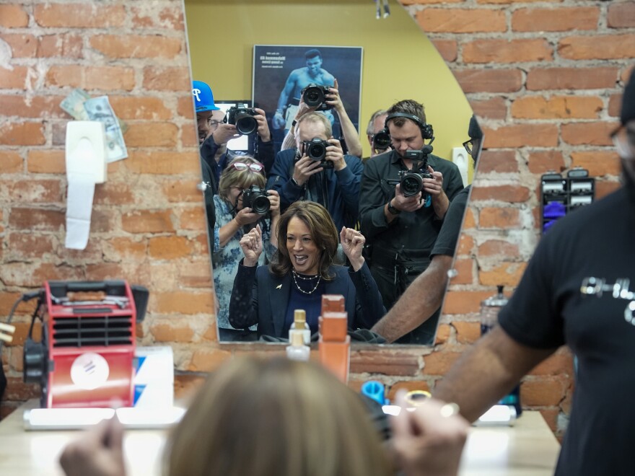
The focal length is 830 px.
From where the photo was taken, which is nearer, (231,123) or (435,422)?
(435,422)

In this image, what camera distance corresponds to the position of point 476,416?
171cm

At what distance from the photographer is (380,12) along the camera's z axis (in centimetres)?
258

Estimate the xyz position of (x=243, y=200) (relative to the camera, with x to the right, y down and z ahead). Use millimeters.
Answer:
(-237, -119, 2652)

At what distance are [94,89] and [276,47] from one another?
584 mm

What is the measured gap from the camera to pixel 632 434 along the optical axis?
1.45m

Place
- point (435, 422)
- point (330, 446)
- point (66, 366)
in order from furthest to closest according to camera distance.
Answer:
point (66, 366)
point (435, 422)
point (330, 446)

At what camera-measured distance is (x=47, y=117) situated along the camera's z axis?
2604 mm

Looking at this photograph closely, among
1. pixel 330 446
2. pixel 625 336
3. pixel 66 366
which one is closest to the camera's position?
pixel 330 446

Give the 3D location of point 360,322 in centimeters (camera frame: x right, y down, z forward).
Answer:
(14, 27, 264)

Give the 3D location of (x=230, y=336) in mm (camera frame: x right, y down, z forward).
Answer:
(-279, 316, 2664)

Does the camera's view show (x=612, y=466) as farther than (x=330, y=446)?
Yes

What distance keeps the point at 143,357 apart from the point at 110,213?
1.60 ft

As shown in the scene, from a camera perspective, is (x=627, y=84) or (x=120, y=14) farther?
(x=120, y=14)

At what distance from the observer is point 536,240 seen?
8.56 ft

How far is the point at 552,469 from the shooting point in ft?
6.98

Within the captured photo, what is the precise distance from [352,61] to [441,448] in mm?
1694

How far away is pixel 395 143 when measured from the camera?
2.63 metres

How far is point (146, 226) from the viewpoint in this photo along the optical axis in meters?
2.63

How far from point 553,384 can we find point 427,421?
1611mm

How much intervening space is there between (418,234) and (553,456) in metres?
0.81

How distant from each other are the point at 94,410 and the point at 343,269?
2.84 ft

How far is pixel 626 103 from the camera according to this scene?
1479 millimetres
